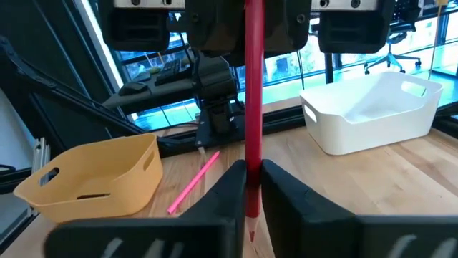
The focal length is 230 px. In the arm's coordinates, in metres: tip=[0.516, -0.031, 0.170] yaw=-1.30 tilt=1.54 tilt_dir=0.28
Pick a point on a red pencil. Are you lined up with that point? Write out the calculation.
Red pencil: pixel (253, 56)
Going straight down, the gripper lands at: (255, 168)
Offset right in the image ≈ 0.008 m
Offset up in the image ≈ 0.001 m
Image right, in the arm's axes = (cos(yaw), sin(yaw)) = (cos(-1.30), sin(-1.30)) = (0.267, -0.964)
Image up, in the arm's axes = (-sin(yaw), cos(yaw)) = (0.964, 0.267)
Move = offset right × image right + offset up × image up = 0.008 × (0.267, -0.964) + 0.001 × (0.964, 0.267) = (0.003, -0.007) m
Target = tip + move = (0.516, -0.031) + (0.003, -0.007) = (0.519, -0.038) m
Distance to move = √(0.003² + (-0.007)²) = 0.008 m
Lined up (within 0.02 m)? 0.008 < 0.02, so yes
